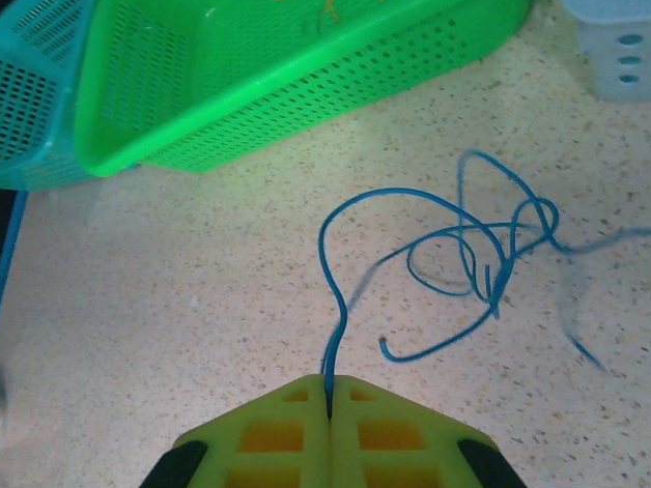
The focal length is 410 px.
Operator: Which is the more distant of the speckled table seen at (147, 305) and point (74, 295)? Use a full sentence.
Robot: Out of the speckled table seen at (147, 305) and point (74, 295), the one further from the camera is point (74, 295).
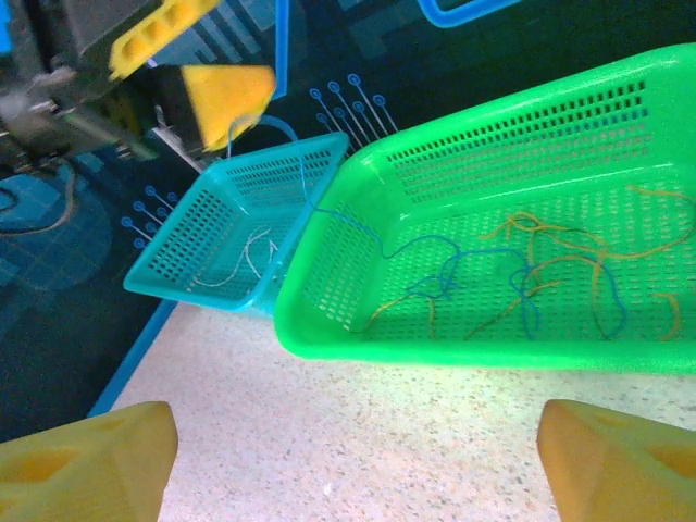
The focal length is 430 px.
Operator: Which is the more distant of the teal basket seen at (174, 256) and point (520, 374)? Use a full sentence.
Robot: Out of the teal basket seen at (174, 256) and point (520, 374), the one further from the camera is the teal basket seen at (174, 256).
